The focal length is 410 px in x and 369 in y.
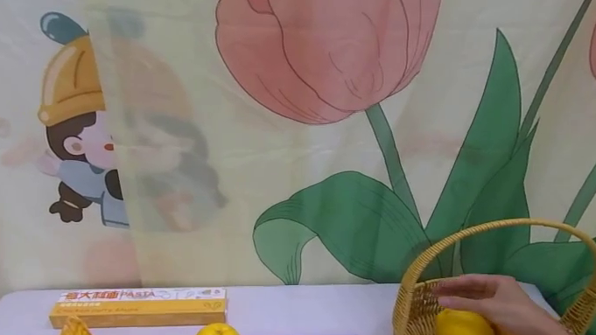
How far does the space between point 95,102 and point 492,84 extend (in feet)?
1.844

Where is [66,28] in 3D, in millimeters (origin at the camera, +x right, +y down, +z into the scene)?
(-296, -194, 550)

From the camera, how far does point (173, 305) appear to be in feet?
2.092

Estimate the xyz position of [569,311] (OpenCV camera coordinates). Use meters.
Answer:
(0.385, 0.228, 0.574)

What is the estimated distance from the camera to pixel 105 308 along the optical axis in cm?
63.2

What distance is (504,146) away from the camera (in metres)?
0.665

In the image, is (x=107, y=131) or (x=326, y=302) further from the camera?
(x=326, y=302)

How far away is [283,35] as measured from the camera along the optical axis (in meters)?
0.566

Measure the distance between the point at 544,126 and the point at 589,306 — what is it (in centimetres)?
32.2

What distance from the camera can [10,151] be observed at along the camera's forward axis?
1.961 ft

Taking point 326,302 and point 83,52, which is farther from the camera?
point 326,302

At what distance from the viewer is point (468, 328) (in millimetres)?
568

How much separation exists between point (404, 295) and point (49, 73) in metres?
0.575

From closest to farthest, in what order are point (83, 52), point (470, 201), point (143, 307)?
point (83, 52), point (143, 307), point (470, 201)

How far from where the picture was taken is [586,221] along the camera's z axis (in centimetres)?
71.0

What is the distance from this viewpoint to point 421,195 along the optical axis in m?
0.716

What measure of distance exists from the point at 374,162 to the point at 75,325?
530mm

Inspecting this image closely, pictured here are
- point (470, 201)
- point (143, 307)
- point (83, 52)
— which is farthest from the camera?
point (470, 201)

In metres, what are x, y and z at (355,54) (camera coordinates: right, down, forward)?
(0.076, -0.165, 0.592)

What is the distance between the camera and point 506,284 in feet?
1.782

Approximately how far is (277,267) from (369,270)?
0.599ft

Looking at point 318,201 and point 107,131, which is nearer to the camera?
point 107,131

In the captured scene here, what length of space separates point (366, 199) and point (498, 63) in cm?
28.6
